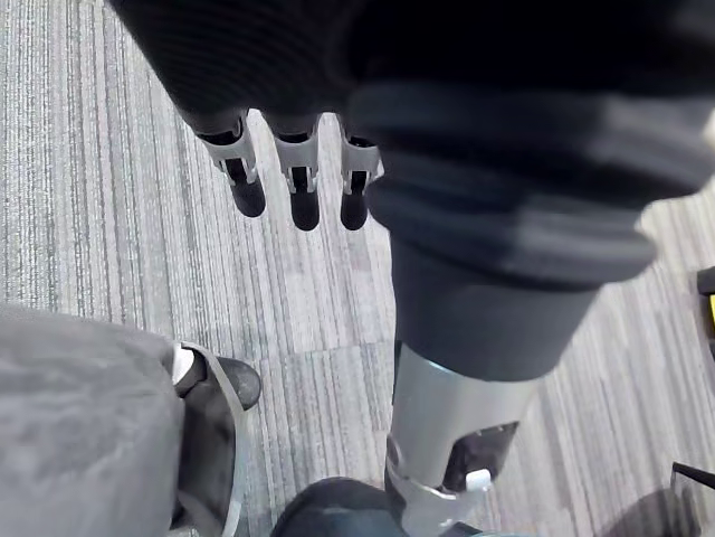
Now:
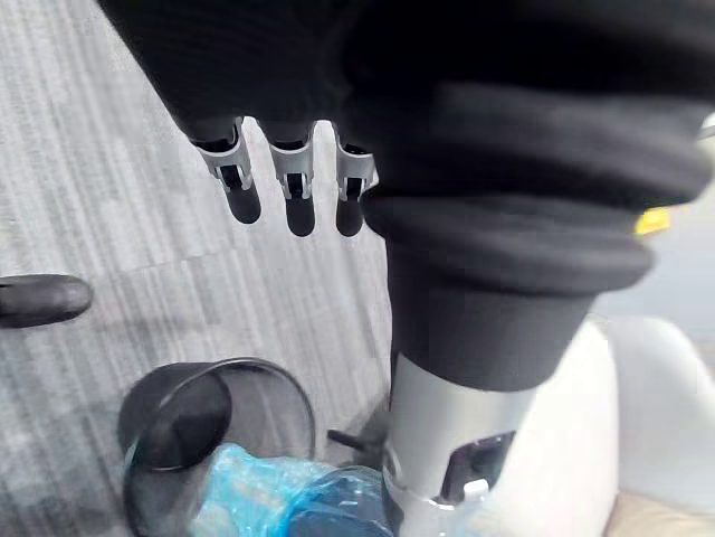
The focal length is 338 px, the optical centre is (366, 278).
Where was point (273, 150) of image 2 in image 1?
moved
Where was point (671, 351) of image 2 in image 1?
out of view
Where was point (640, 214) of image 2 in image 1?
on the gripper
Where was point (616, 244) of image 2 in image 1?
on the gripper
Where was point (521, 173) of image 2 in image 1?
on the gripper
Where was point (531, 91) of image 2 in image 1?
on the gripper
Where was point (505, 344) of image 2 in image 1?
on the gripper
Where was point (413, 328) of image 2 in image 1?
on the gripper
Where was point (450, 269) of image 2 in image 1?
on the gripper
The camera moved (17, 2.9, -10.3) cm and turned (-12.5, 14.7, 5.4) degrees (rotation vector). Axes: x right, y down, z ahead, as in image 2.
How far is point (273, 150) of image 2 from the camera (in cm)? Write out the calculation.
Same point in image 1: it moved, so can't triangulate
Estimated depth ≈ 13.2 cm
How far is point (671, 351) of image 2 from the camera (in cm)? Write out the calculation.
Same point in image 1: out of view, so can't triangulate
Estimated depth ≈ 81.4 cm
